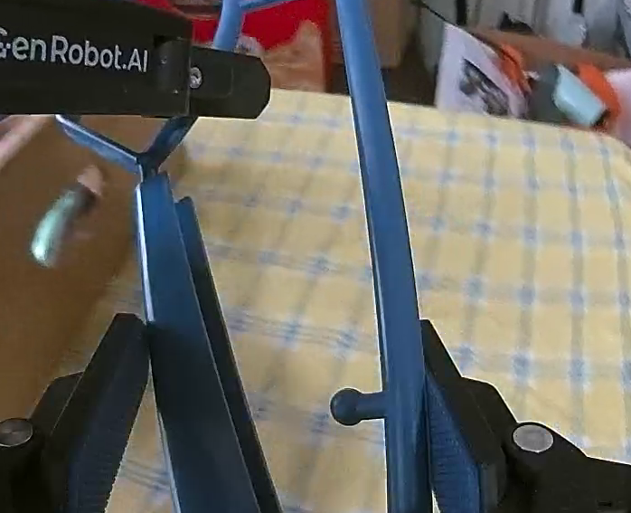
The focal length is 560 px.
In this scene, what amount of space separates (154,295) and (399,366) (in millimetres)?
57

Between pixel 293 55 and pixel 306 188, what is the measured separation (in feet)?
1.45

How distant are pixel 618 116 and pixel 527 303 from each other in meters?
0.54

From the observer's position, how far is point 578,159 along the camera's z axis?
36.1 cm

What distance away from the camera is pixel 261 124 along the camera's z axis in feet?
1.35

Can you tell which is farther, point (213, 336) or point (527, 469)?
point (213, 336)

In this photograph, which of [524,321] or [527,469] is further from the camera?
[524,321]

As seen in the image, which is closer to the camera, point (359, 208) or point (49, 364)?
point (49, 364)

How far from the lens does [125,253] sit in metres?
0.32

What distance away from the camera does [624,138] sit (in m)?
0.67

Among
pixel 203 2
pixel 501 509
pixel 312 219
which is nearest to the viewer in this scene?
pixel 501 509

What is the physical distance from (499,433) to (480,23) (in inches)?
44.40

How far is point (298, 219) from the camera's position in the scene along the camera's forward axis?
0.34 m

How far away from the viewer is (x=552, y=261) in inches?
11.87

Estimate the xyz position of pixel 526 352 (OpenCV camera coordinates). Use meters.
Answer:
(0.106, 0.050, 0.263)

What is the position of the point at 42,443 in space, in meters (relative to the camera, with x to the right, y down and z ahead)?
(-0.040, 0.029, 0.073)

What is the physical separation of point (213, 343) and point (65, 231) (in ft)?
0.58

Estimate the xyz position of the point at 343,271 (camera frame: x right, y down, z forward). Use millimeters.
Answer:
(15, 9, 308)

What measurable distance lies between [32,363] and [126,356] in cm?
18.1

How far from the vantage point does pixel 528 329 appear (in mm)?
272

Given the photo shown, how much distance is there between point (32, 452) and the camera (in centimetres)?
7.1

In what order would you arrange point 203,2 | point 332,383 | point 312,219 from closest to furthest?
point 332,383
point 312,219
point 203,2

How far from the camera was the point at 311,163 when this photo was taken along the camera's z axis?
376mm
